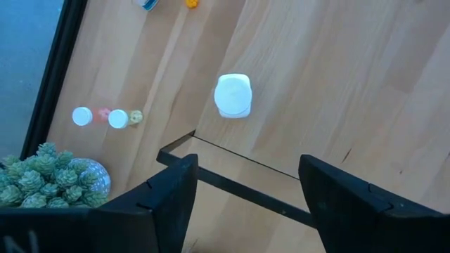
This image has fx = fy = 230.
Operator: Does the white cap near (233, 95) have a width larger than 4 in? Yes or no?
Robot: No.
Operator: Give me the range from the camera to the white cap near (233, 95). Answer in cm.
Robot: Roughly 23.8 cm.
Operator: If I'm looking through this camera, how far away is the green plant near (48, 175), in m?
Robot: Roughly 0.297 m.
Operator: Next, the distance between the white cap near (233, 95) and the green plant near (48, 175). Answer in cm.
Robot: Roughly 26.7 cm.
